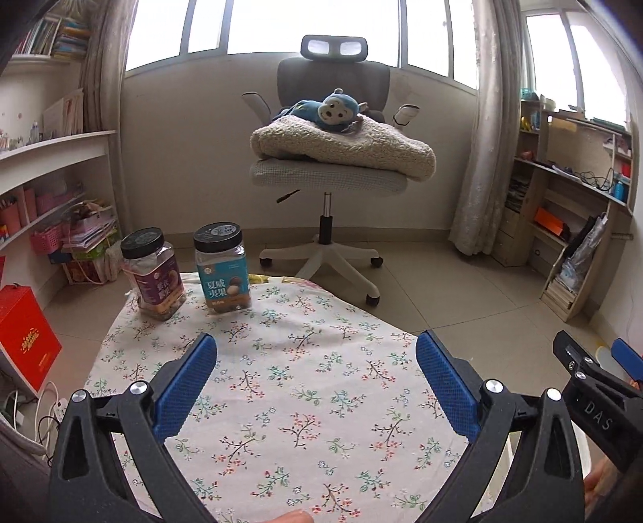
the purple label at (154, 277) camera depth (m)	0.38
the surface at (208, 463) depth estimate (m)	0.21
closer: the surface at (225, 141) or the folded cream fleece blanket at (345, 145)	folded cream fleece blanket at (345, 145)
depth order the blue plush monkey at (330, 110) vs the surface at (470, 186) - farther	surface at (470, 186)
